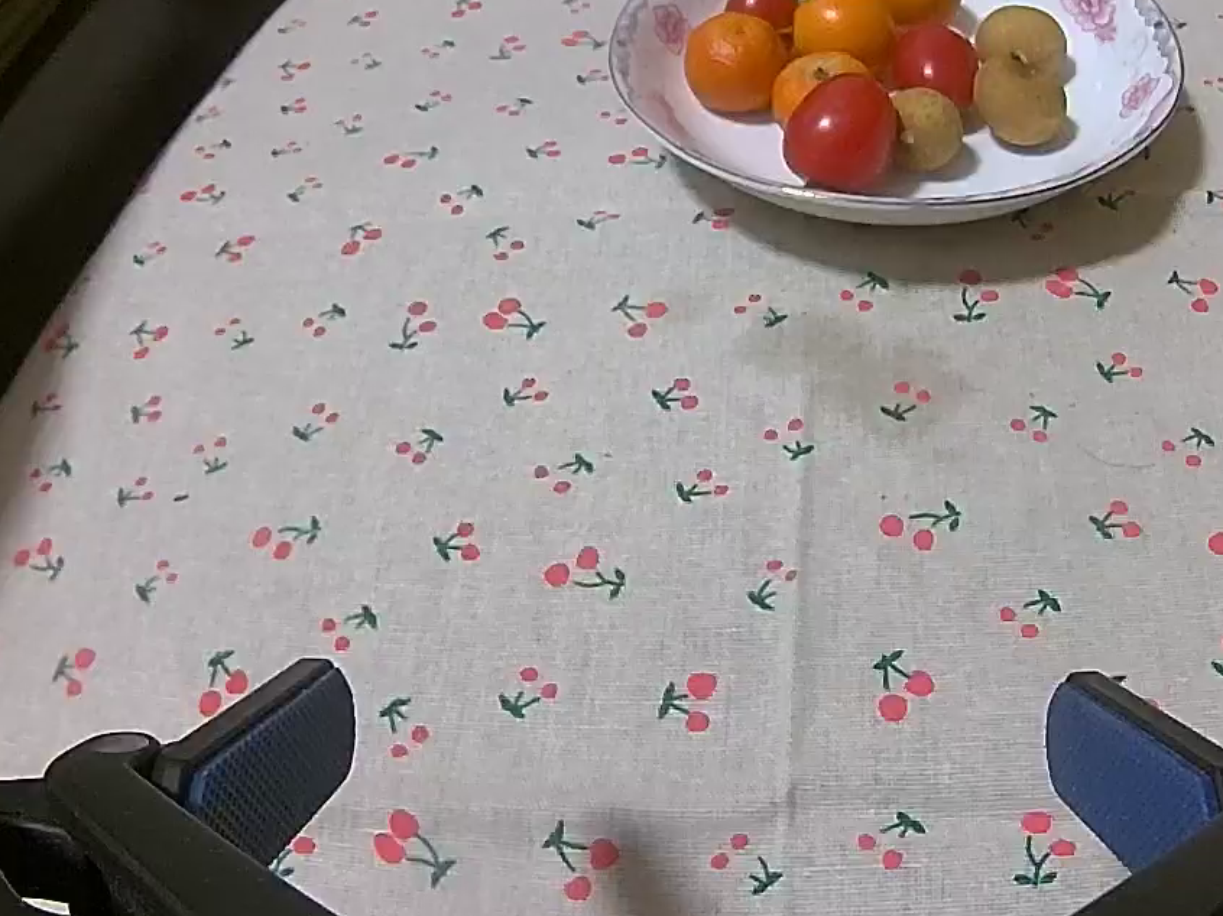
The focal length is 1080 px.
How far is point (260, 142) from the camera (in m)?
0.379
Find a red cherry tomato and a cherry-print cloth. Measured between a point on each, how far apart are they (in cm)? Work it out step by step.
Red cherry tomato: at (843, 124), depth: about 29.3 cm
Cherry-print cloth: at (707, 536), depth: about 25.8 cm
Offset across the image: about 11.7 cm
Depth offset = 29.3 - 25.8 = 3.5 cm
Straight-line distance = sqrt(offset across the image^2 + depth offset^2) = sqrt(11.7^2 + 3.5^2) = 12.2 cm
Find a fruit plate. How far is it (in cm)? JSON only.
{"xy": [1125, 72], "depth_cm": 32.6}
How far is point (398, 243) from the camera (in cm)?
33.2
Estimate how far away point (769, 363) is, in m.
0.289
